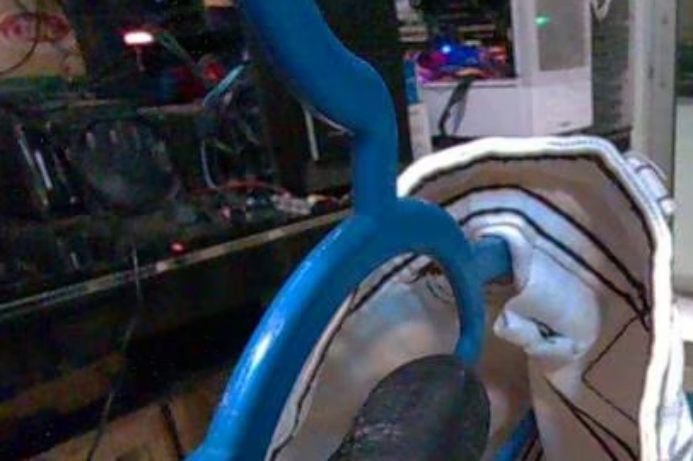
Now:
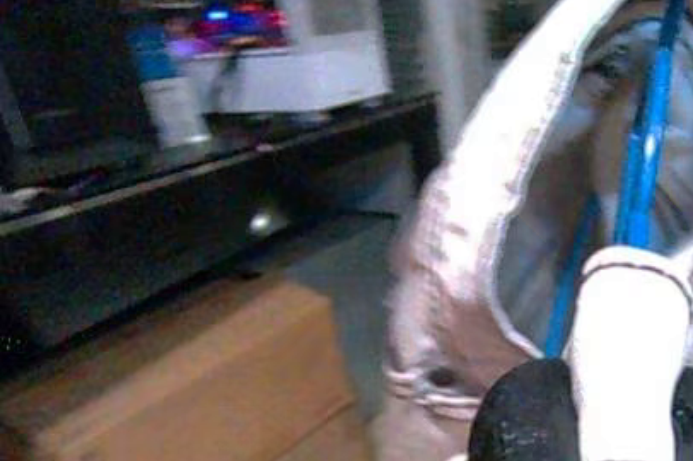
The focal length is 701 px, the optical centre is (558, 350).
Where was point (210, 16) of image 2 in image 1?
[442, 49]
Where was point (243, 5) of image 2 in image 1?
[467, 41]
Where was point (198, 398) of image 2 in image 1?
hidden
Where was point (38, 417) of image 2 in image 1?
hidden
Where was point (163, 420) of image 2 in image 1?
hidden
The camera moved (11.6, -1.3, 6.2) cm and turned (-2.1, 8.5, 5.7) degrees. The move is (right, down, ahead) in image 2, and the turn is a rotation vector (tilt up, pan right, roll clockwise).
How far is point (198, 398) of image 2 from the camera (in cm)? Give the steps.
Match in image 1: hidden, so can't triangulate
Depth by eye ≈ 90.8 cm
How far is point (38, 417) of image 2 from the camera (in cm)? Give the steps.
Match in image 1: hidden, so can't triangulate
Depth by eye ≈ 84.6 cm
